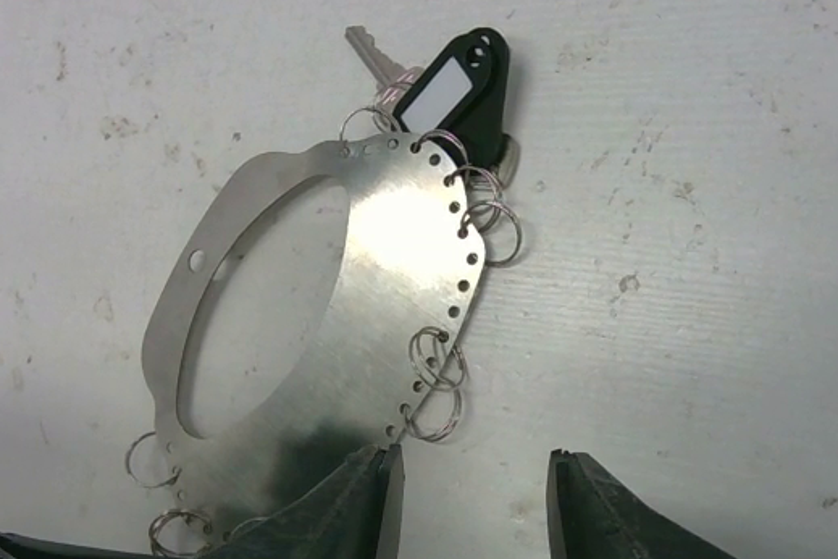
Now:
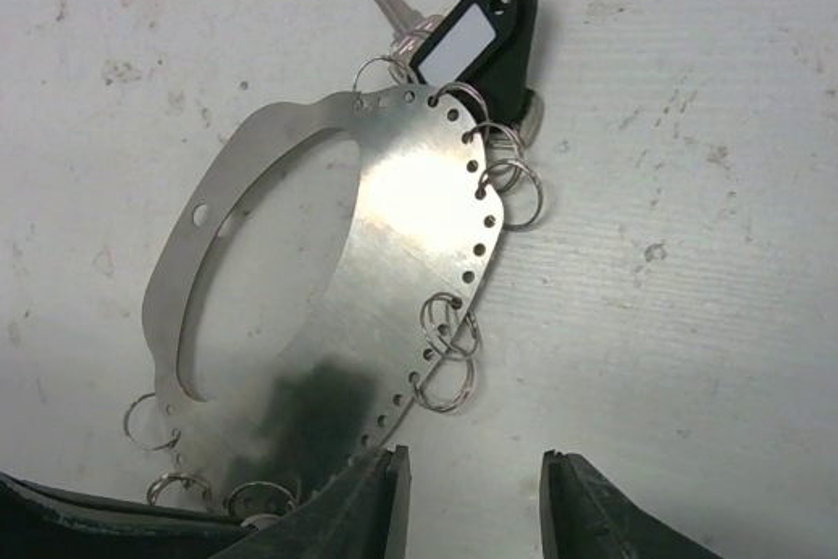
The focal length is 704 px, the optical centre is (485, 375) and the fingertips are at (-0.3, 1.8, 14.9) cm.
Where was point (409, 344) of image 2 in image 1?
[399, 378]
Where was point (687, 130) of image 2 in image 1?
[654, 168]
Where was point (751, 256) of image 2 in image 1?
[719, 284]
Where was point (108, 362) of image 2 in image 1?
[110, 403]
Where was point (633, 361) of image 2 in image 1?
[613, 386]
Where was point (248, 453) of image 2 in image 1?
[248, 489]
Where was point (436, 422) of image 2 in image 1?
[428, 451]
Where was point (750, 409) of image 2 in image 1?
[724, 429]
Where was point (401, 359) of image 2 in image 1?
[392, 392]
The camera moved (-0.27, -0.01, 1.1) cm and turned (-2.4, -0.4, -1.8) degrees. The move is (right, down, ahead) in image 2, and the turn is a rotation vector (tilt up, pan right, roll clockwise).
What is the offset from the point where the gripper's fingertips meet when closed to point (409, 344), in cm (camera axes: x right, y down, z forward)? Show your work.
Same point in image 1: (399, 378)
Lens distortion: small
Without the rotation = (399, 378) rotated by (2.4, 0.4, 1.8) degrees = (404, 346)
Parallax in x = 404 - 409 = -5 px, too small to triangulate
Depth ≈ 24.0 cm
Right of the camera = (x - centre x) * depth / focal length = (409 - 485) * 24.0 / 704 = -2.6 cm
Down from the camera = (y - centre y) * depth / focal length = (344 - 375) * 24.0 / 704 = -1.1 cm
Offset = (right, down, depth) - fingertips = (-2.6, -1.1, 24.0) - (-0.3, 1.8, 14.9) = (-2.3, -2.9, 9.1) cm
Between the fingers? no
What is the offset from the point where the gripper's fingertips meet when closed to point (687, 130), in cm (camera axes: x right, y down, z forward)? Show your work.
Same point in image 1: (654, 168)
Lens distortion: small
Without the rotation = (654, 168) rotated by (2.4, 0.4, 1.8) degrees = (668, 141)
Parallax in x = 668 - 687 = -19 px
Pixels from centre = 668 - 485 = 183 px
Depth = (focal length * move right - pixels from centre * move ahead) / parallax = (704 * (-0.27) - 183 * 1.1) / (-19) = (-190.08 - 201.3) / (-19) = -391.38 / (-19) = 20.6 cm
Right of the camera = (x - centre x) * depth / focal length = (687 - 485) * 20.6 / 704 = 5.9 cm
Down from the camera = (y - centre y) * depth / focal length = (130 - 375) * 20.6 / 704 = -7.2 cm
Offset = (right, down, depth) - fingertips = (5.9, -7.2, 20.6) - (-0.3, 1.8, 14.9) = (6.2, -9.0, 5.7) cm
Between the fingers? no
